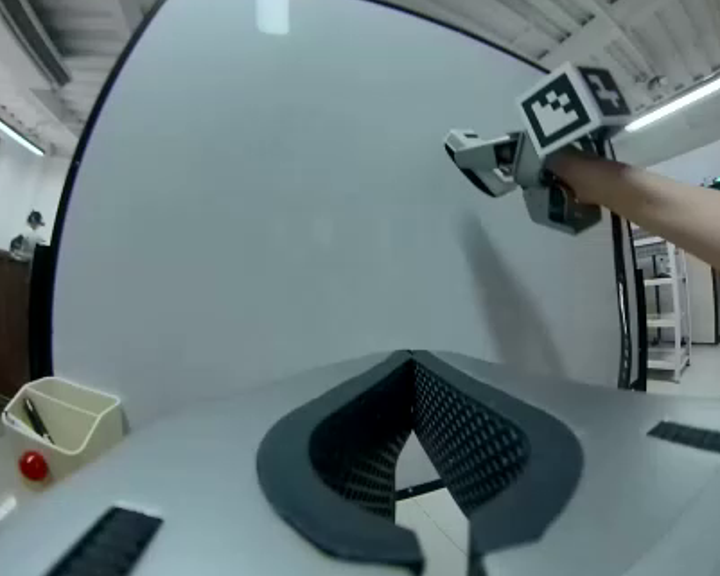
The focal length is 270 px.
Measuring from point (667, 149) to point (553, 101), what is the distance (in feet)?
13.70

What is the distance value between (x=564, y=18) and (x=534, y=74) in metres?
1.98

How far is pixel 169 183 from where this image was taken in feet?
1.00

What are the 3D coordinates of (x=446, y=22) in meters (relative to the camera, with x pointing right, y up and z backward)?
(0.170, 0.592, -0.398)

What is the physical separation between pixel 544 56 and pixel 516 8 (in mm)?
654

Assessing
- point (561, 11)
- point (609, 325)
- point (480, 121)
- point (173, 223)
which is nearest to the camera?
point (173, 223)

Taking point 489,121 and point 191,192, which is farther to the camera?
point 489,121

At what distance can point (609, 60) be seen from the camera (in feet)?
4.06

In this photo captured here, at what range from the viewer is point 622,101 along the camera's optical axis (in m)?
0.12

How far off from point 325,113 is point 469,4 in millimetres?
2116

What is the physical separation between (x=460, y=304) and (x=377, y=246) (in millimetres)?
148

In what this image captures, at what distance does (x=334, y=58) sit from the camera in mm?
343

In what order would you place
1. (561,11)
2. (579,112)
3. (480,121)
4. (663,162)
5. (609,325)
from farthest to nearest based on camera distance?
1. (663,162)
2. (561,11)
3. (609,325)
4. (480,121)
5. (579,112)

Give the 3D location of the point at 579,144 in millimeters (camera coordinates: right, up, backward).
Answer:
(209, 130, -180)

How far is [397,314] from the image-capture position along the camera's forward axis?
36.0 cm

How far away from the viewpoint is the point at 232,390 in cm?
32.1

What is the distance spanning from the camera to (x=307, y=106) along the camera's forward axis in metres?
0.34

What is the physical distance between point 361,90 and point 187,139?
26.5 centimetres

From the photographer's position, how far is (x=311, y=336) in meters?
0.34

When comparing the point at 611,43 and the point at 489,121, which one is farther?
the point at 611,43

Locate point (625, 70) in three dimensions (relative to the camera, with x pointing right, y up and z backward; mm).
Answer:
(2611, 2042, -1284)

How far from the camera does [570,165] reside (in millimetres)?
191

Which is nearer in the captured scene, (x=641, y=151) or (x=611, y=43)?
(x=611, y=43)
